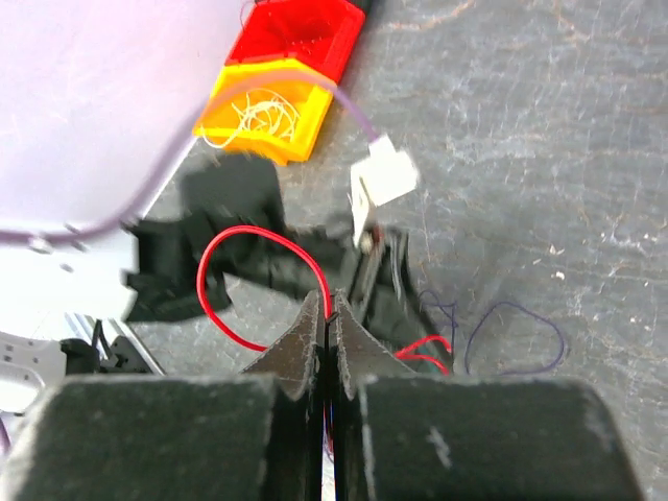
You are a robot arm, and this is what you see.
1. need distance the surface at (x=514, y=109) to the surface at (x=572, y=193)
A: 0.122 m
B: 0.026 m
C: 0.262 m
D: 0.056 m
A
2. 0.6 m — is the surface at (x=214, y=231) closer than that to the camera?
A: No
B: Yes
B
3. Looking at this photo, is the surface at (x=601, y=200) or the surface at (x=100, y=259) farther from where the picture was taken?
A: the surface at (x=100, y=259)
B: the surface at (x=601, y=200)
B
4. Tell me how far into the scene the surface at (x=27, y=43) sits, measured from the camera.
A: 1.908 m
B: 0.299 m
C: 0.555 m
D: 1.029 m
C
